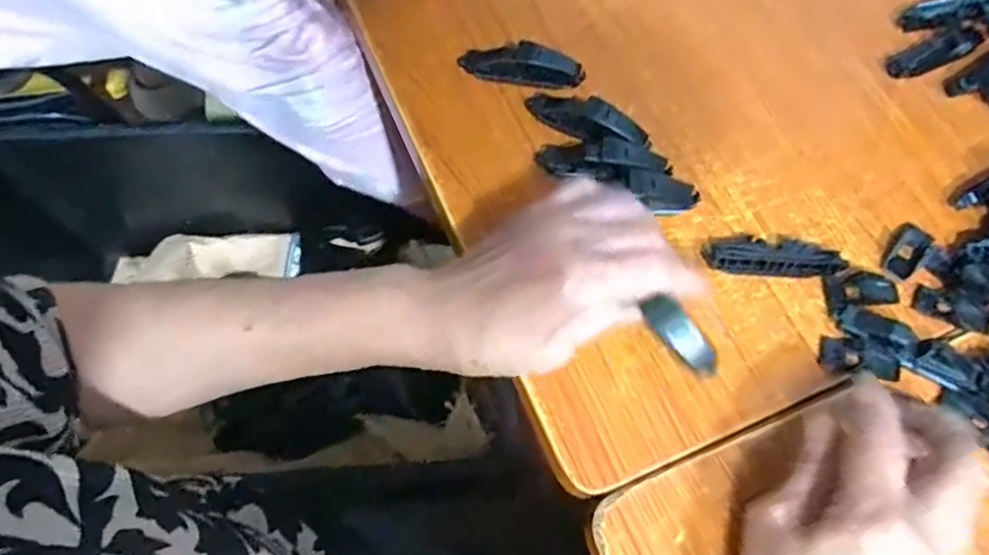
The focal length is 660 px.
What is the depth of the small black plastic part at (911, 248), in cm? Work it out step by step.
Endpoints: (922, 229), (893, 275)
True span ≈ 3.3 cm
Apparent span = √((922 - 893)² + (275 - 229)²) = 54 px
Depth = focal length · true span / apparent span = 660 · 3.3 / 54 = 40.3 cm
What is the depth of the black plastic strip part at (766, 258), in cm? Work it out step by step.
Endpoints: (700, 252), (846, 260)
True span ≈ 8.6 cm
Apparent span = √((846 - 700)² + (260 - 252)²) = 146 px
Depth = focal length · true span / apparent span = 660 · 8.6 / 146 = 38.9 cm
